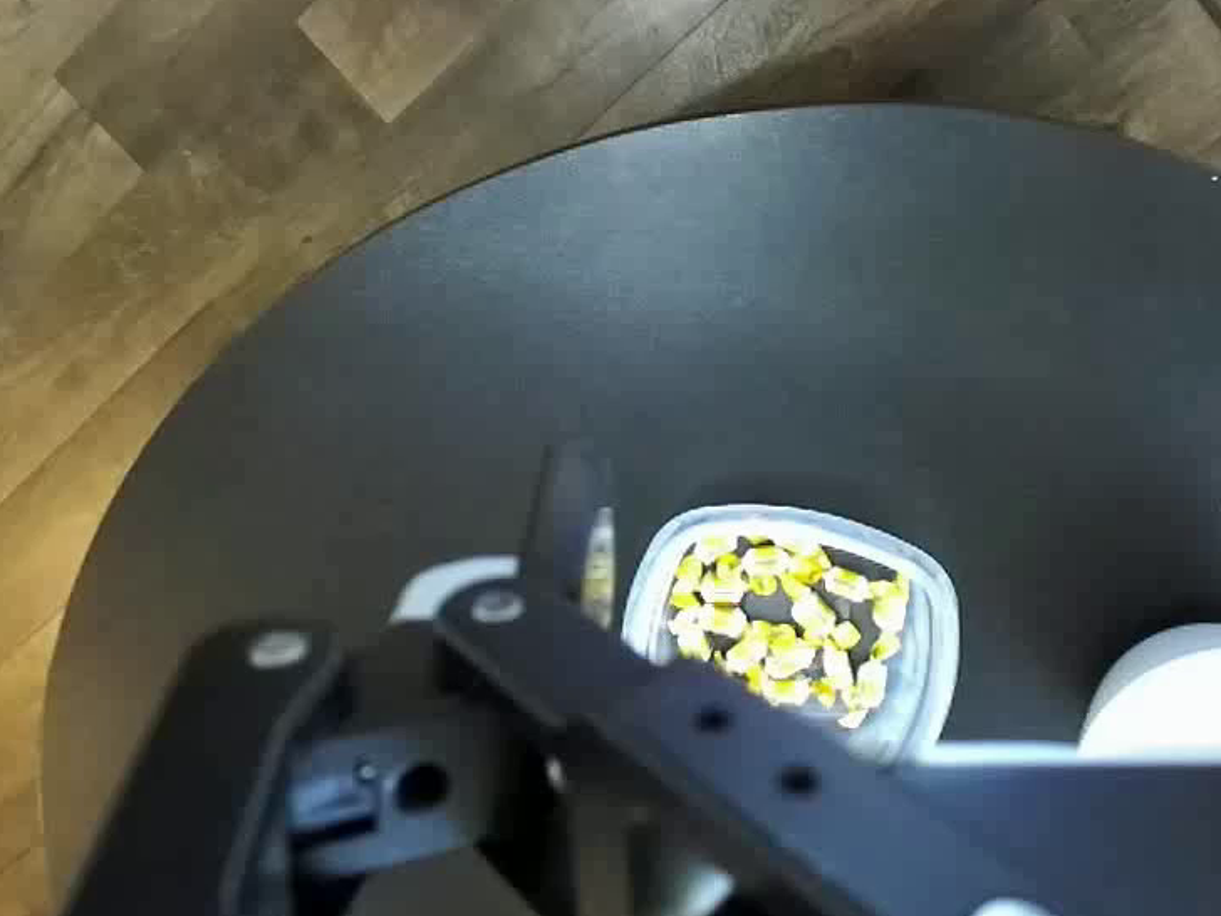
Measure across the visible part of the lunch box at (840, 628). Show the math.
True size ≈ 18.8 cm
Opposite edges: (651, 545), (955, 678)
Apparent size = √((955 − 651)² + (678 − 545)²) = 332 px
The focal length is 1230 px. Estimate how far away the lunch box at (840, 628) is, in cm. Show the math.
Depth = focal length × true size ÷ apparent size = 1230 × 18.8 ÷ 332 = 69.7 cm
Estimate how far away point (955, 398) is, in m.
0.66
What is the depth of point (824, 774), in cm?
8.6
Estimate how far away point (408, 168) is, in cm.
154.0
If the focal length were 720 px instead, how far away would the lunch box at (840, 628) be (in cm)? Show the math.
Depth = focal length × true size ÷ apparent size = 720 × 18.8 ÷ 332 = 40.8 cm
